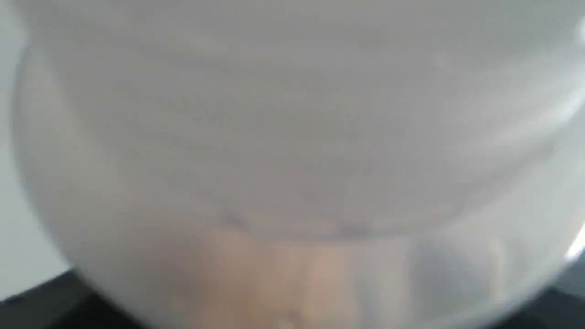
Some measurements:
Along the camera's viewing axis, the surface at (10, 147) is 239 millimeters out.
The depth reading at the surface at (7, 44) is 232 millimeters.
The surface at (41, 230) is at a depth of 261 millimeters.
